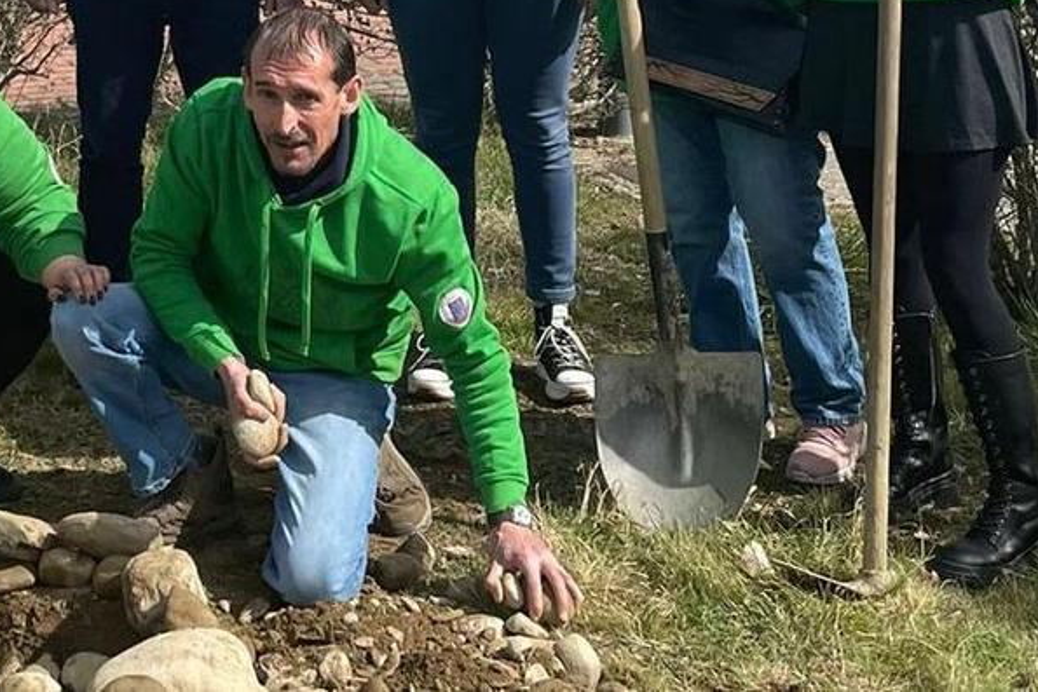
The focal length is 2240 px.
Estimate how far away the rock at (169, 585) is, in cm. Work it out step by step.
Endpoints: (121, 592), (208, 593)
Actual span ≈ 13.0 cm
Apparent span = √((208 - 121)² + (593 - 592)²) = 87 px
Depth = focal length × actual span / apparent span = 2240 × 13.0 / 87 = 334.7 cm
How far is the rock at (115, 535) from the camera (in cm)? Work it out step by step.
Endpoints: (55, 535), (162, 535)
Actual span ≈ 17.3 cm
Apparent span = 162 - 55 = 107 px
Depth = focal length × actual span / apparent span = 2240 × 17.3 / 107 = 362.2 cm
